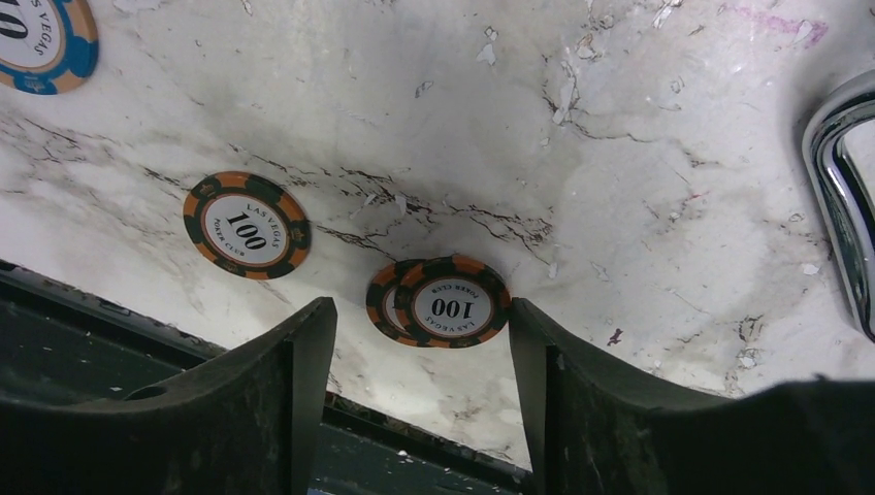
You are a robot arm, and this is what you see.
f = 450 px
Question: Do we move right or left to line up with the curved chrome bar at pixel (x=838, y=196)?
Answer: right

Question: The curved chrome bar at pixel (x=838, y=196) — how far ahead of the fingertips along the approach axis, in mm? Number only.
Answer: 6

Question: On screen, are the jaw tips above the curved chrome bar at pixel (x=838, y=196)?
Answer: no

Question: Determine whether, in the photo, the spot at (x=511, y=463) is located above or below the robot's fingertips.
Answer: below

